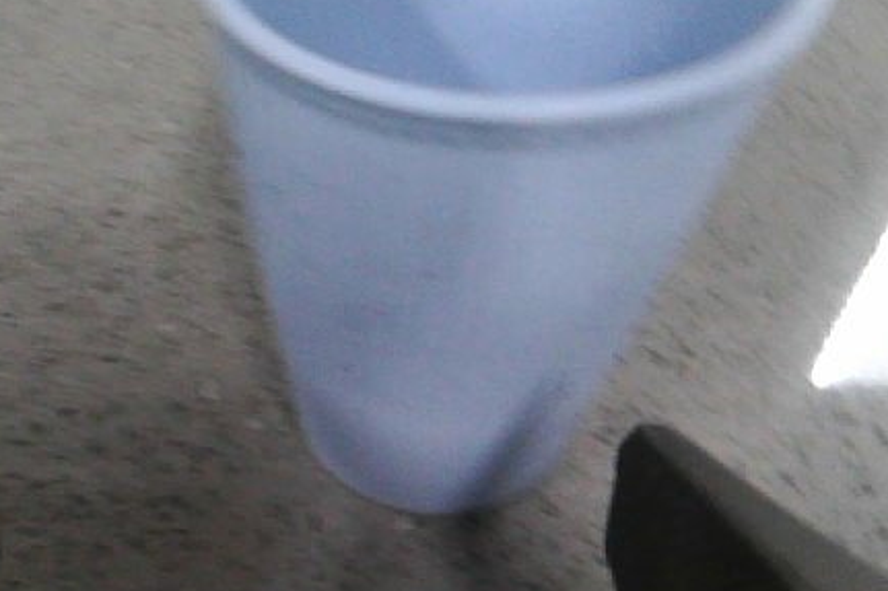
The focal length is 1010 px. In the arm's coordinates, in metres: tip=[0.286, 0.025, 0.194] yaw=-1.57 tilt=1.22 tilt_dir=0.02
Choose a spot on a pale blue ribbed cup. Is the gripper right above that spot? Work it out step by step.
Pale blue ribbed cup: pixel (509, 27)
Where the gripper would land: below the image
Offset right in the image ~ 0.037 m
Offset up in the image ~ 0.093 m
Image right, in the arm's axes = (cos(yaw), sin(yaw)) = (cos(-1.57), sin(-1.57)) = (0.001, -1.000)
Image up, in the arm's axes = (-sin(yaw), cos(yaw)) = (1.000, 0.001)
Move = offset right * image right + offset up * image up = 0.037 * (0.001, -1.000) + 0.093 * (1.000, 0.001) = (0.093, -0.037) m
New position = tip + move = (0.286, 0.025) + (0.093, -0.037) = (0.379, -0.012) m
Length of the move = sqrt(0.093**2 + (-0.037)**2) = 0.100 m
Lined up (within 0.02 m)? 0.100 >= 0.02, so no
